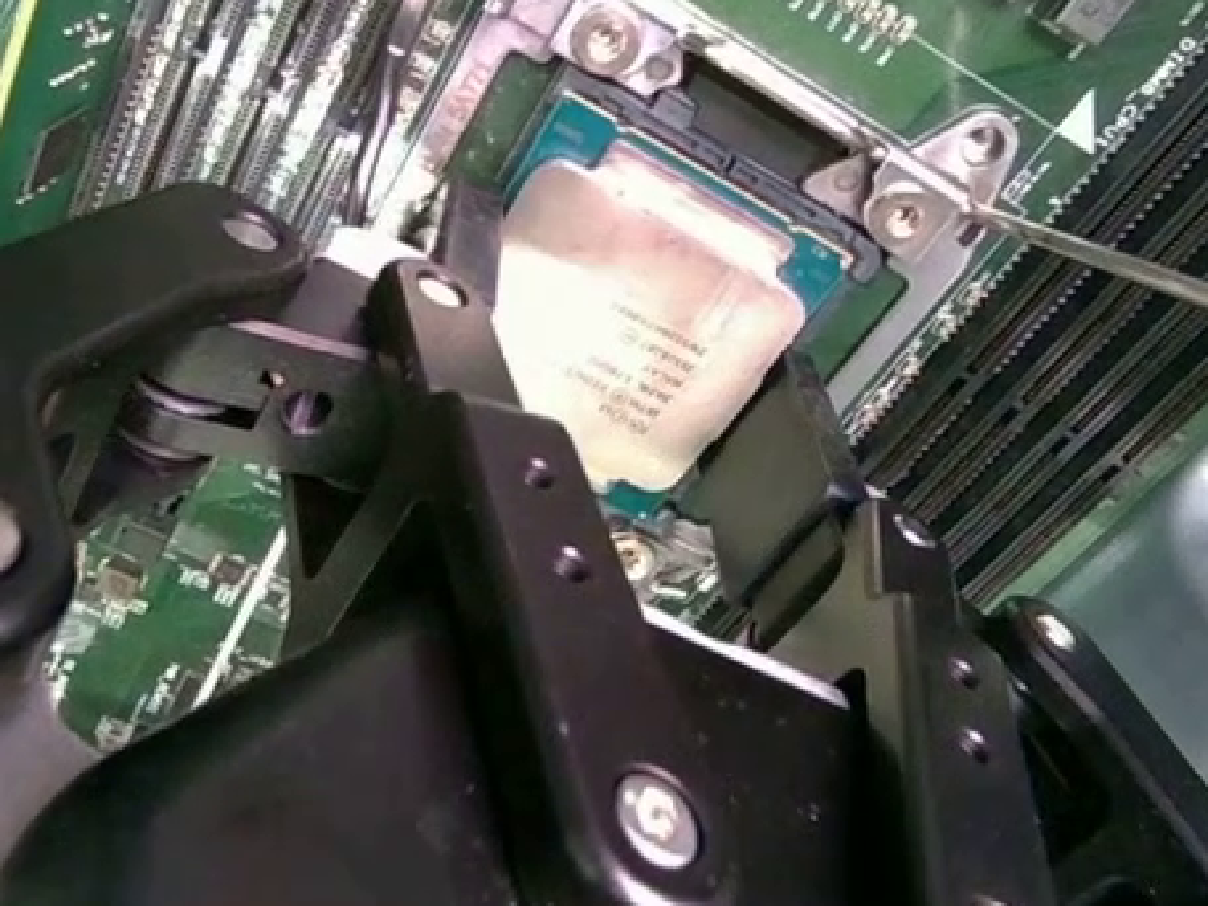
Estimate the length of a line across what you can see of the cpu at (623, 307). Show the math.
Actual size: about 4.4 cm
Edge pixels: (500, 232), (755, 388)
Apparent size = sqrt((755 - 500)^2 + (388 - 232)^2) = 299 px
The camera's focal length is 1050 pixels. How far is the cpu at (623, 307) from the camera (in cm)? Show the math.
Distance from the camera = focal length * actual size / apparent size = 1050 * 4.4 / 299 = 15.5 cm
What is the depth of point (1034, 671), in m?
0.11
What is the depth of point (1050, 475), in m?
0.17
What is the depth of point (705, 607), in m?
0.18
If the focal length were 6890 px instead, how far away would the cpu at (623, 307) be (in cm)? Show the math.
Distance from the camera = focal length * actual size / apparent size = 6890 * 4.4 / 299 = 101.4 cm
